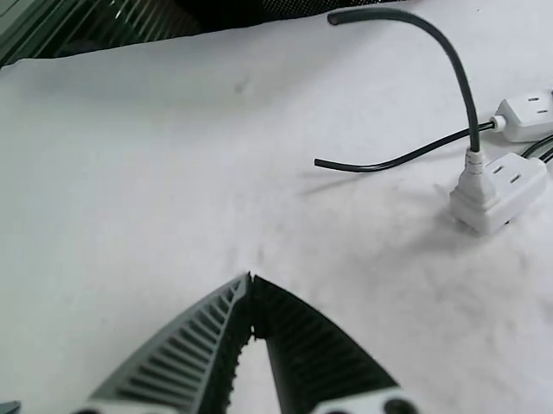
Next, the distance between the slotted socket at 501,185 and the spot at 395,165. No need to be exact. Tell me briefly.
That's roughly 7cm.
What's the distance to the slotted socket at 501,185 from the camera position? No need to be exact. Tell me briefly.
Looks like 22cm.
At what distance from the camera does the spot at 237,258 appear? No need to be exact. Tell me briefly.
26cm from the camera.
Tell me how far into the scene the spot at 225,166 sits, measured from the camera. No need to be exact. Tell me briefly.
It's roughly 32cm from the lens.
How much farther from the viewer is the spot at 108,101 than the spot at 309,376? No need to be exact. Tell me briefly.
My estimate is 33cm.
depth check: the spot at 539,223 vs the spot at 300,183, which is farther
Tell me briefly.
The spot at 300,183.
